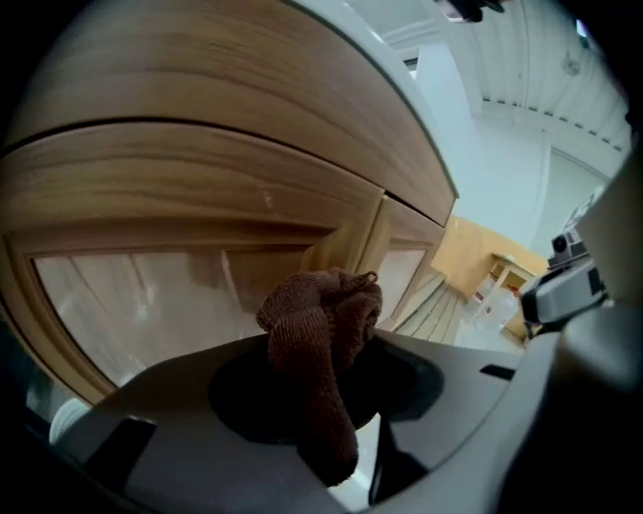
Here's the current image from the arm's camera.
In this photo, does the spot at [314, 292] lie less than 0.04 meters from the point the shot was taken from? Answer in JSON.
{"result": false}

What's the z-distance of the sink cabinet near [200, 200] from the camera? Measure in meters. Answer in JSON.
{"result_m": 0.049}

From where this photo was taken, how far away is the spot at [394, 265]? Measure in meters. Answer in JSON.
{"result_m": 0.203}

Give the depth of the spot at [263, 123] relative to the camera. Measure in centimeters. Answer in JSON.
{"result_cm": 4.8}

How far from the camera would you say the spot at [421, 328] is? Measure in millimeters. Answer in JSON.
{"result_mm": 809}

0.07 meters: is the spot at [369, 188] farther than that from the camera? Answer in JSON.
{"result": true}

